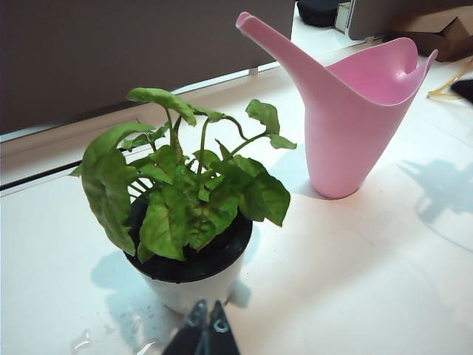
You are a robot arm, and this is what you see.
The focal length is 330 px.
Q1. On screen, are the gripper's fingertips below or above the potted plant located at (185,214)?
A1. The gripper's fingertips appear below the potted plant located at (185,214) in the frame.

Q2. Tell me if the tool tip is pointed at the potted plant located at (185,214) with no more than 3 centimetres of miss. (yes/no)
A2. No.

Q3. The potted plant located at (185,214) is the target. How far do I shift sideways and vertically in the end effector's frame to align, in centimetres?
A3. Shift 3.5 centimetres to the left and 6.6 centimetres down.

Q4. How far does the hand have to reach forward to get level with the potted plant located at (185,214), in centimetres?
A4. Roughly 14.2 centimetres ahead of the tips.

